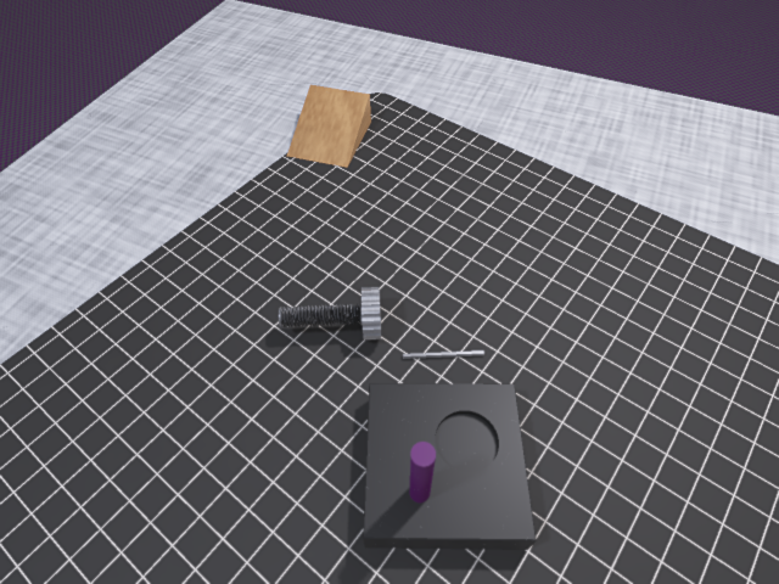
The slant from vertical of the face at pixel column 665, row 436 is 90°.
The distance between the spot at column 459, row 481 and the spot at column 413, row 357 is 8 cm.
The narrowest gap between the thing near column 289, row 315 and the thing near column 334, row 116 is 13 cm.
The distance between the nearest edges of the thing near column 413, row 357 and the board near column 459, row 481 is 2 cm.
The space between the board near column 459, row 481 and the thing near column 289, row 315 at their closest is 3 cm.
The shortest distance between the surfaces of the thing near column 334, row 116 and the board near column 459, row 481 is 18 cm.
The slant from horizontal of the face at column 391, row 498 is 0°.
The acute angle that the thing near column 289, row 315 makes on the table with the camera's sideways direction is 2°.
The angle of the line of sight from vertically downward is 37°.
